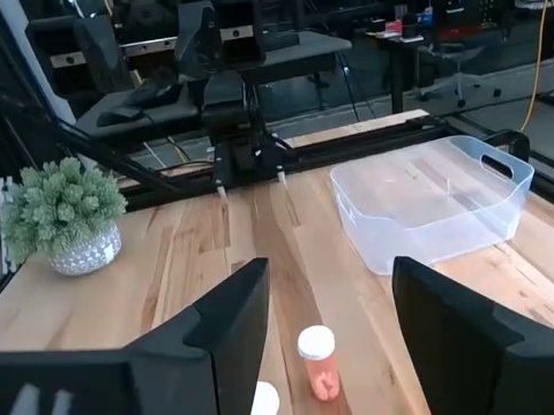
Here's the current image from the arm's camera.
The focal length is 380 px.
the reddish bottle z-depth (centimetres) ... 24.7
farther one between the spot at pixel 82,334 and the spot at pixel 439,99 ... spot at pixel 439,99
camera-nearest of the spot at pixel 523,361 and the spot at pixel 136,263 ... spot at pixel 523,361
